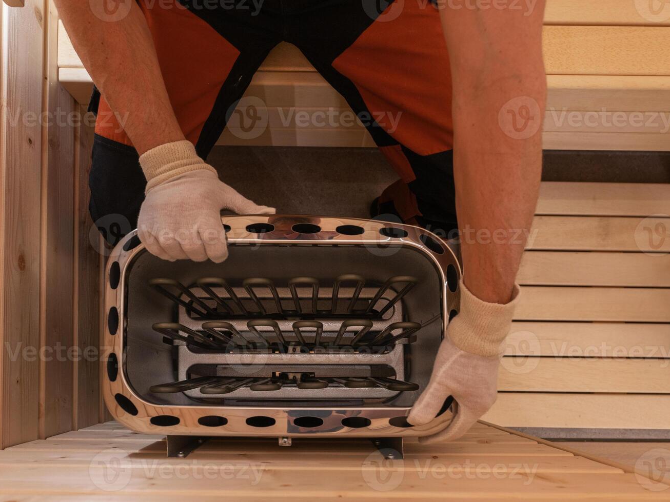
Check the length of the stainless steel heater frame.
(A) 403 mm (B) 206 mm
(A)
Distance from the white work glove at (466, 365) to the heater metal housing at (280, 332)?
(A) 835 mm (B) 421 mm (C) 213 mm (D) 1654 mm
(C)
